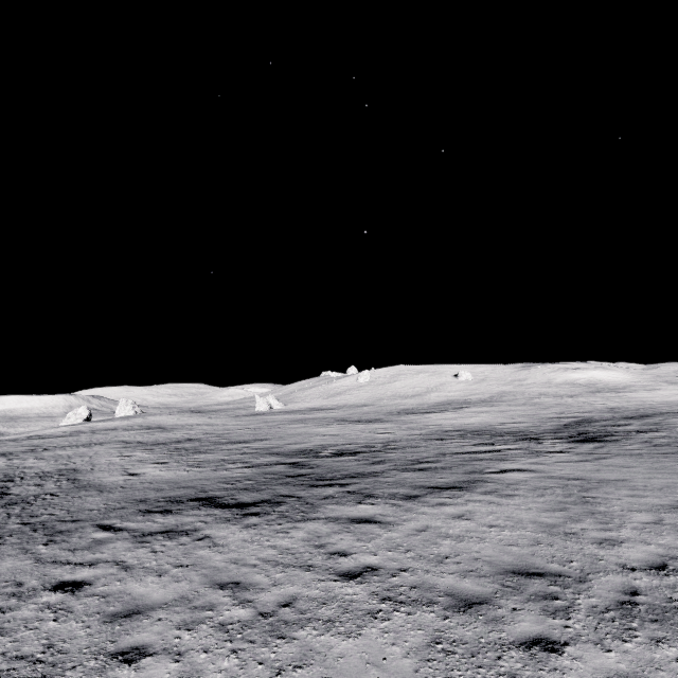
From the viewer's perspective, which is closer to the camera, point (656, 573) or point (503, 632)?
point (503, 632)

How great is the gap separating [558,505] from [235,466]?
14.9m

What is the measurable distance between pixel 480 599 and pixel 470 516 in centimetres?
389

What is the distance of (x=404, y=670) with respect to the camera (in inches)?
172

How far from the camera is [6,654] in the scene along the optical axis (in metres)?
5.06

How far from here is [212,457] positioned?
865 inches

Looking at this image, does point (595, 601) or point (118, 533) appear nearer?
point (595, 601)

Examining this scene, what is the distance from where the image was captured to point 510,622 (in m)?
5.12

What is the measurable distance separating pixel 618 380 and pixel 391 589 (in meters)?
76.9

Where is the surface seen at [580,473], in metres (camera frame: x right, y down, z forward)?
(9.26, 5.15, 13.03)

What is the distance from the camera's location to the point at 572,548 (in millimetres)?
7258

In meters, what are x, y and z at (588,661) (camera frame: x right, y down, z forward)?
(3.18, 4.11, 4.32)

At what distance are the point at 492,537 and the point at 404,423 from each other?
27156mm

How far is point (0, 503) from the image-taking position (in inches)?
525

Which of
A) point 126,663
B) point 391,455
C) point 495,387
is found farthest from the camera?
point 495,387

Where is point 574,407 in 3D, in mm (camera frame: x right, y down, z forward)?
(27726, 8037, 39875)

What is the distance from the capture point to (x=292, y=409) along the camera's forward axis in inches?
2539

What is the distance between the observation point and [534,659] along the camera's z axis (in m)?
4.41

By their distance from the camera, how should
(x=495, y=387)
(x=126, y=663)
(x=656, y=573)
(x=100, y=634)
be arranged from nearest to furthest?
1. (x=126, y=663)
2. (x=100, y=634)
3. (x=656, y=573)
4. (x=495, y=387)

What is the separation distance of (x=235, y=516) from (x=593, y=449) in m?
17.4

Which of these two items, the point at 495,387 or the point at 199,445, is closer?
the point at 199,445

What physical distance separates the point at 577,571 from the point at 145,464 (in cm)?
2178

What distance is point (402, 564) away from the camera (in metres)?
7.03
